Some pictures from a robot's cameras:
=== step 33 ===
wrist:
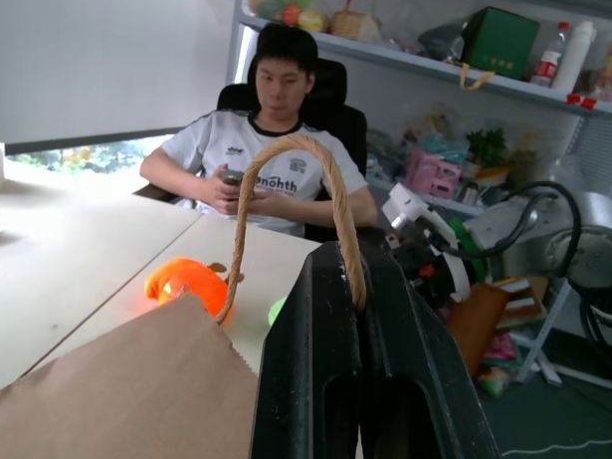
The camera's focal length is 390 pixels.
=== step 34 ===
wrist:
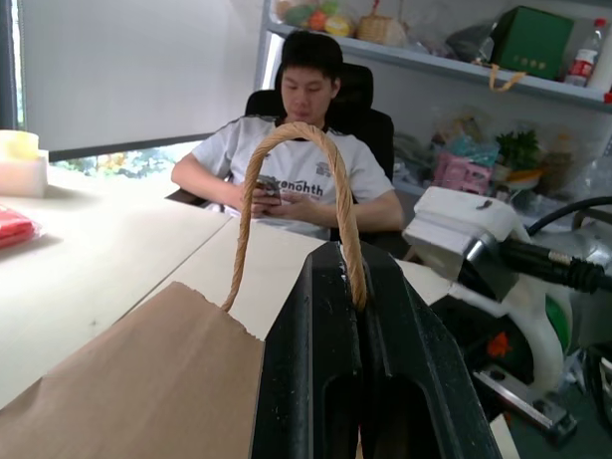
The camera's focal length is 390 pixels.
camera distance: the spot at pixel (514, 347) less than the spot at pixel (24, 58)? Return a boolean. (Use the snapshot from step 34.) True
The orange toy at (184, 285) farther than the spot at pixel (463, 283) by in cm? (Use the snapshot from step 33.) Around 9.2 centimetres.
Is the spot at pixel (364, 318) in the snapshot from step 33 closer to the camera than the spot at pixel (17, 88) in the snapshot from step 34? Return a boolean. True
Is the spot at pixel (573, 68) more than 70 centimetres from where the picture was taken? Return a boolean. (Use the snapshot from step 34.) True
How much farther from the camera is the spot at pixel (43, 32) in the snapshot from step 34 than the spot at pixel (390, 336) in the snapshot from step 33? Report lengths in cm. 81.2 centimetres.
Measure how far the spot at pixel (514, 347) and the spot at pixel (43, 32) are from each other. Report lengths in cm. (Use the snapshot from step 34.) Around 110.1 centimetres.
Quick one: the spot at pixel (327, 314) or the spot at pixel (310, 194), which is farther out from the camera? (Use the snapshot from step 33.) The spot at pixel (310, 194).
